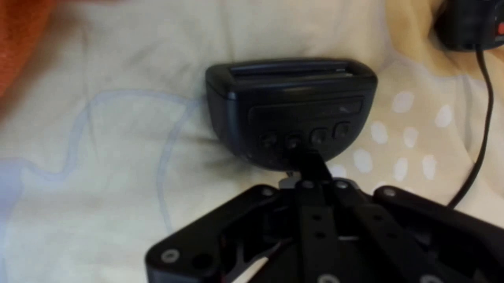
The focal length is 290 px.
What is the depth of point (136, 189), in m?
0.163
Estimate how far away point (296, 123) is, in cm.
14.8
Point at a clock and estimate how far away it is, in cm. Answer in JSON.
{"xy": [291, 112], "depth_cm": 14.5}
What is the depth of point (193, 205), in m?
0.175
